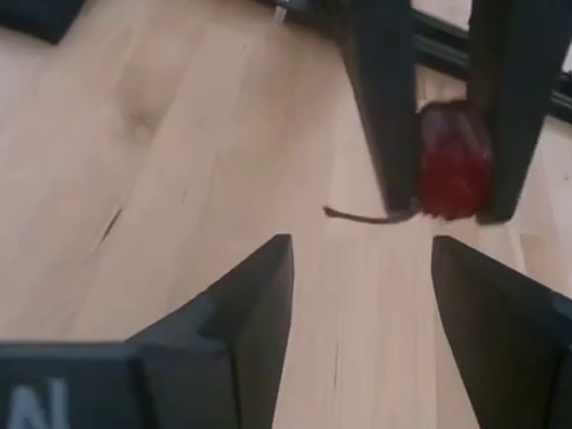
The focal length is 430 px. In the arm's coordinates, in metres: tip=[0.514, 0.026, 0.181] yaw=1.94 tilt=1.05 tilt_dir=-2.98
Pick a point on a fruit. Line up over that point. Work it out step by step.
Fruit: pixel (451, 157)
Spot straight below the gripper: (224, 402)
Offset right in the image ≈ 0.008 m
Offset up in the image ≈ 0.009 m
Image right, in the arm's axes = (cos(yaw), sin(yaw)) = (cos(1.94), sin(1.94)) = (-0.361, 0.933)
Image up, in the arm's axes = (-sin(yaw), cos(yaw)) = (-0.933, -0.361)
Move = offset right × image right + offset up × image up = 0.008 × (-0.361, 0.933) + 0.009 × (-0.933, -0.361) = (-0.011, 0.004) m
Goal = tip + move = (0.514, 0.026) + (-0.011, 0.004) = (0.503, 0.030) m
Length of the move = √((-0.011)² + 0.004²) = 0.012 m
Lined up to begin with (within 0.02 m)? 0.012 < 0.02, so yes
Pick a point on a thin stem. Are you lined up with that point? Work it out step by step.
Thin stem: pixel (353, 217)
Spot straight below the gripper: (224, 402)
Offset right in the image ≈ 0.083 m
Offset up in the image ≈ 0.140 m
Image right, in the arm's axes = (cos(yaw), sin(yaw)) = (cos(1.94), sin(1.94)) = (-0.361, 0.933)
Image up, in the arm's axes = (-sin(yaw), cos(yaw)) = (-0.933, -0.361)
Move = offset right × image right + offset up × image up = 0.083 × (-0.361, 0.933) + 0.140 × (-0.933, -0.361) = (-0.161, 0.027) m
Goal = tip + move = (0.514, 0.026) + (-0.161, 0.027) = (0.353, 0.053) m
Length of the move = √((-0.161)² + 0.027²) = 0.163 m
Lined up (within 0.02 m)? 0.163 ≥ 0.02, so no
